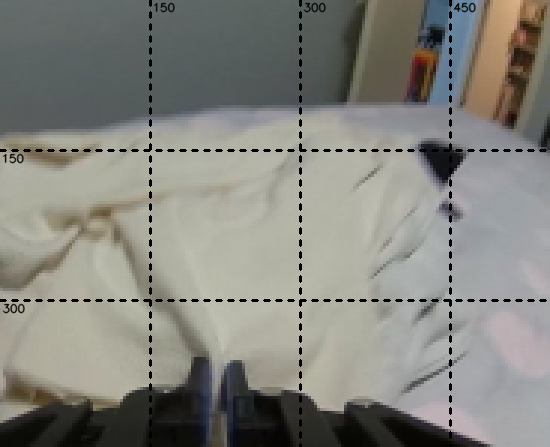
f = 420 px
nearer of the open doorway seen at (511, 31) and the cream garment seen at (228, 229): cream garment
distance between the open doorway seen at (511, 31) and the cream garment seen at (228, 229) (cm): 363.9
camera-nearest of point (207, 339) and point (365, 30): point (207, 339)
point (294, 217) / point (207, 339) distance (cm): 11.8
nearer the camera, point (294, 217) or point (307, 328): point (307, 328)
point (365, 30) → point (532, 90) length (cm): 94.7
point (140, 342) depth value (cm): 16.4
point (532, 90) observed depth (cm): 180.0
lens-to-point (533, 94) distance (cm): 179.5
